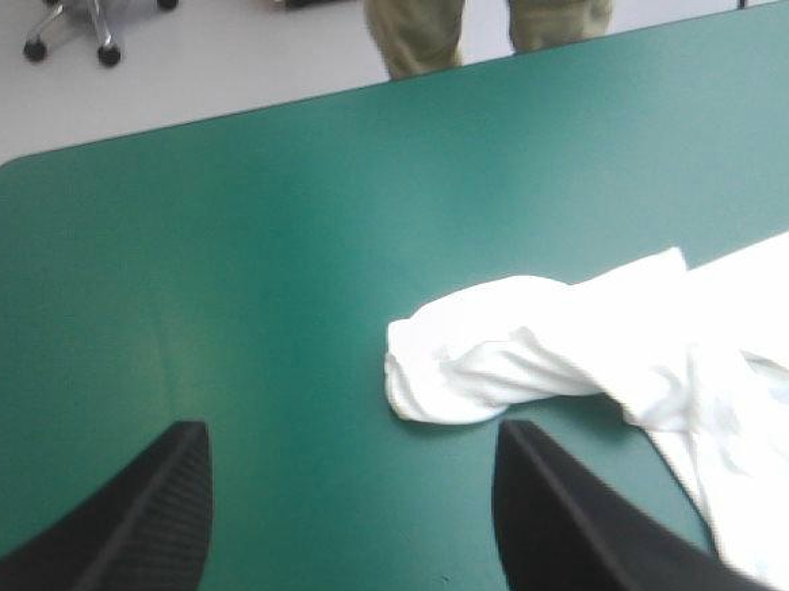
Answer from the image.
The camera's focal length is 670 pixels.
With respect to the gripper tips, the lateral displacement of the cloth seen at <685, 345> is 8.4 in to the right.
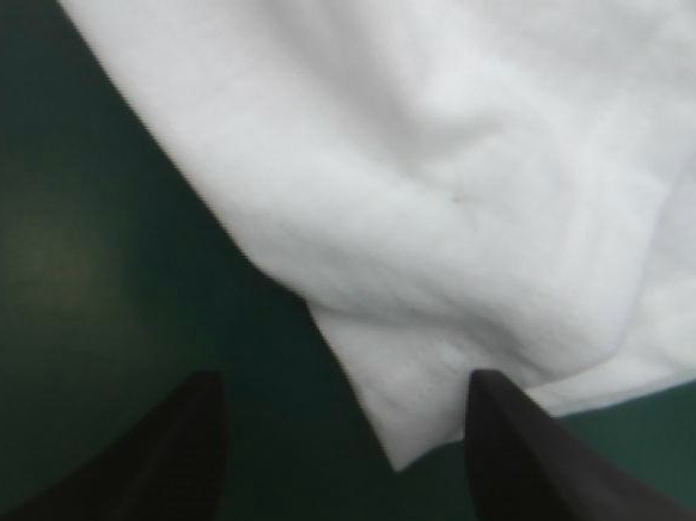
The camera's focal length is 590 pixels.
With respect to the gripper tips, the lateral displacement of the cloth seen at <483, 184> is 1.1 in to the right.
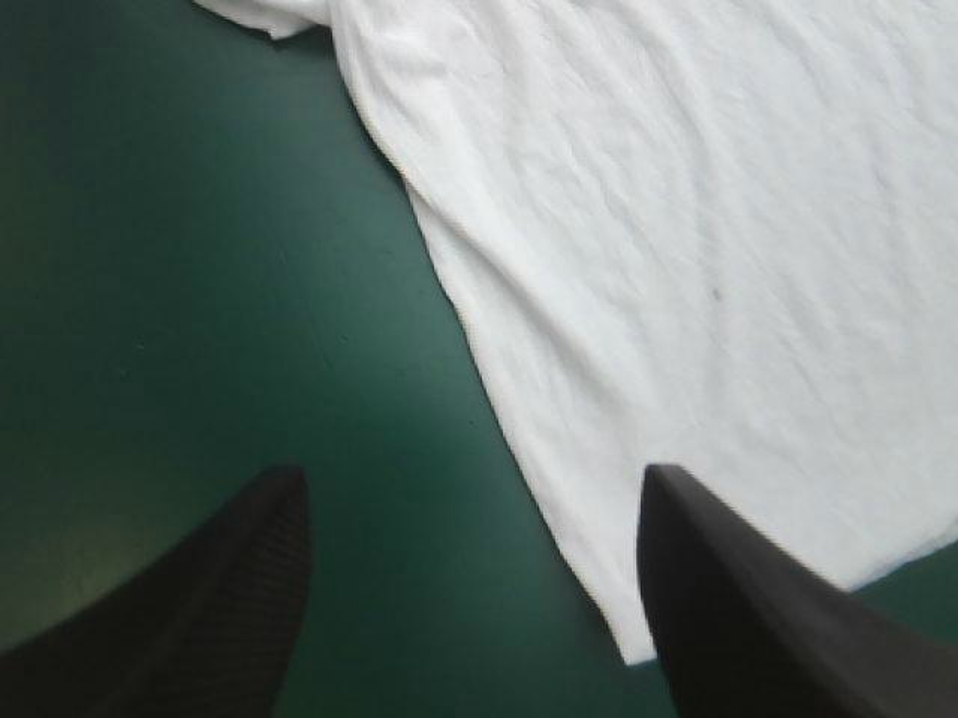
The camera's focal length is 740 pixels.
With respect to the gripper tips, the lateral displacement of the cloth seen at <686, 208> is 4.1 in to the right.
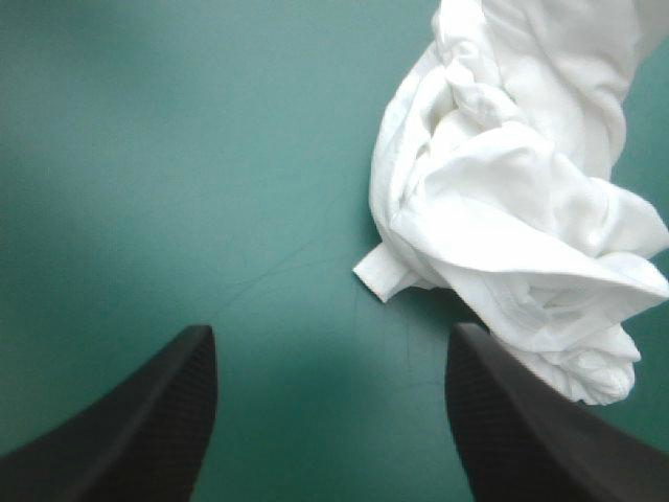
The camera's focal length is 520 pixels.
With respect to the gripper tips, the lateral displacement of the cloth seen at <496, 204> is 3.0 in to the right.
